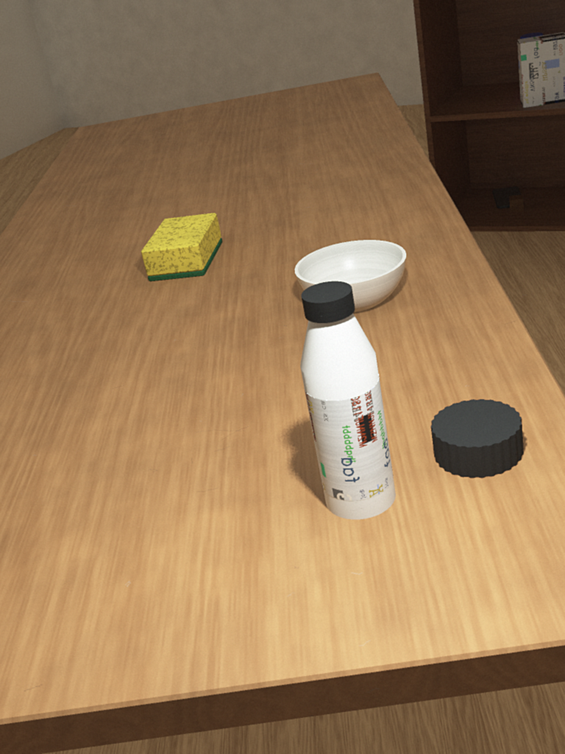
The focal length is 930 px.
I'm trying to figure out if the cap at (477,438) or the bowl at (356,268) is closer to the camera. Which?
The cap.

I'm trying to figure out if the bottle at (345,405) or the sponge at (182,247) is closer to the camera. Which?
The bottle.

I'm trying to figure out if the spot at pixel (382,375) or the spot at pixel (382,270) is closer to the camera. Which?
The spot at pixel (382,375).

